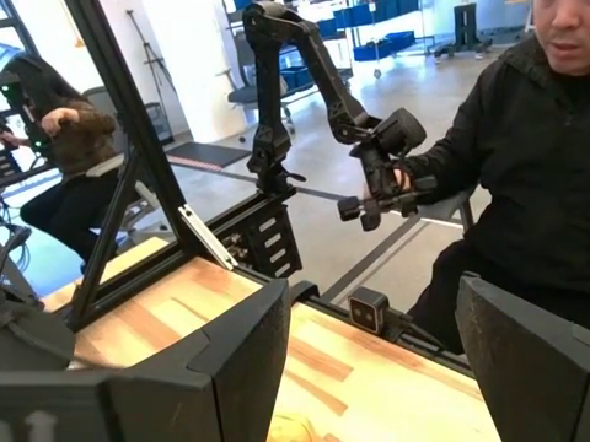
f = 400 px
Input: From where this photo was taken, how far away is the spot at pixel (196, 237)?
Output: 0.80 m.
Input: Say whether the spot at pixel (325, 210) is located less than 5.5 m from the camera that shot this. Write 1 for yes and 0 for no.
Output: 1
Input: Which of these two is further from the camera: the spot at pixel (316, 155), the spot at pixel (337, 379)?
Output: The spot at pixel (316, 155).
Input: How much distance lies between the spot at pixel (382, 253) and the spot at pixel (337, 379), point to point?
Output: 1.79 m.
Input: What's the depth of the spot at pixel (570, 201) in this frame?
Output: 0.61 m.
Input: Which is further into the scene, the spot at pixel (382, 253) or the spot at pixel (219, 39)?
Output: The spot at pixel (219, 39).
